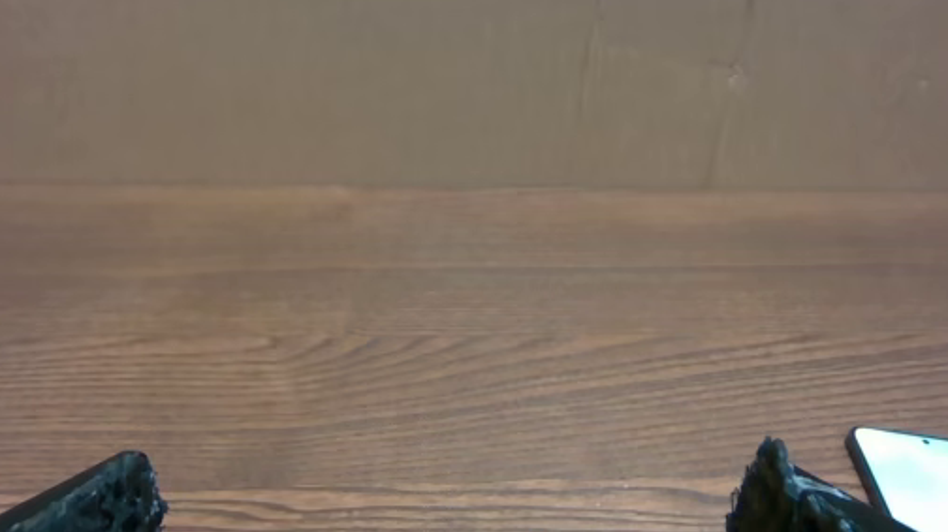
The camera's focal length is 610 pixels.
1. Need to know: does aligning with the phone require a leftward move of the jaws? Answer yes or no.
no
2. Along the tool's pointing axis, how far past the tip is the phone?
approx. 15 centimetres
